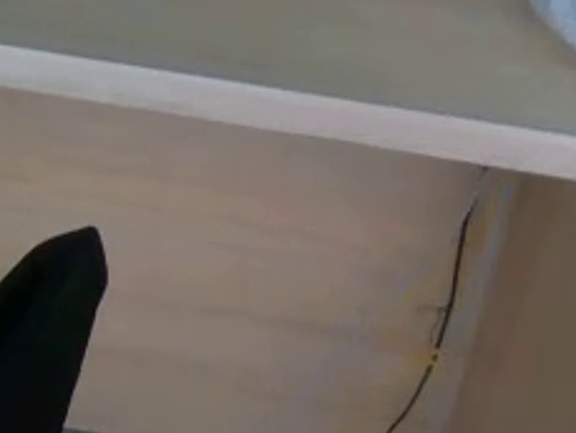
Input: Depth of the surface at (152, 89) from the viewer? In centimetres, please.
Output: About 31.2cm.
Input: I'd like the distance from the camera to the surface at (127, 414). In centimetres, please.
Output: About 126.6cm.
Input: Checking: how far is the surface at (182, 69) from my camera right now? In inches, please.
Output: About 12.3in.
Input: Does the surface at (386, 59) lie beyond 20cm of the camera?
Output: Yes.
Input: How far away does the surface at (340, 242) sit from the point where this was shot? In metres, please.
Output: About 0.982m.
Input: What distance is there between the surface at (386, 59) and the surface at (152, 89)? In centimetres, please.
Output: About 9.0cm.
